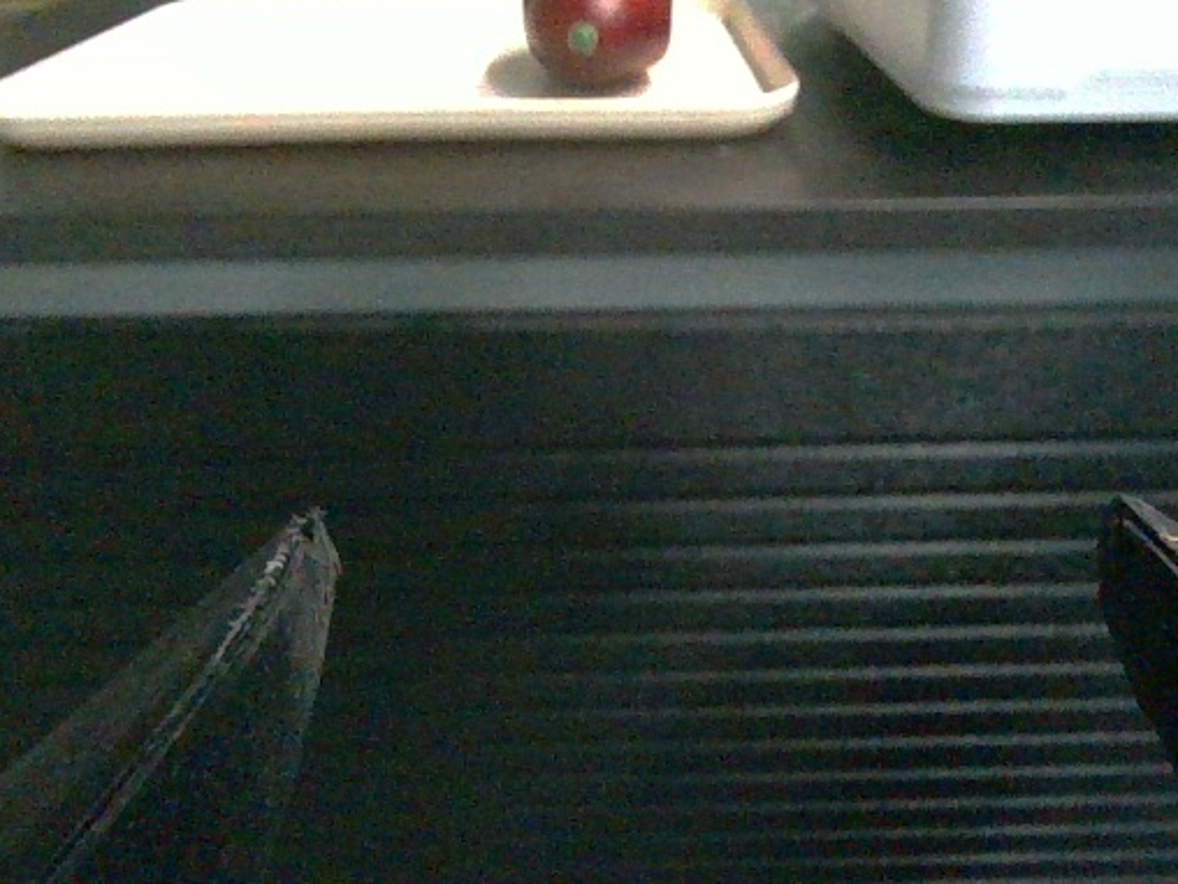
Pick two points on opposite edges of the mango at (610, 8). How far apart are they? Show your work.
True span: about 5.8 cm
Endpoints: (522, 8), (671, 8)
Apparent span = 671 - 522 = 149 px
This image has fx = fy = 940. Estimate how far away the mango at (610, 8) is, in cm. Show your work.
Depth = focal length * true span / apparent span = 940 * 5.8 / 149 = 36.6 cm
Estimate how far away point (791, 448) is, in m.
0.32
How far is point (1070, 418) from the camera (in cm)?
31.3
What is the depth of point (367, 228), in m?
0.28
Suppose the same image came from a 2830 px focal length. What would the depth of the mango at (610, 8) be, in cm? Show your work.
Depth = focal length * true span / apparent span = 2830 * 5.8 / 149 = 110.2 cm
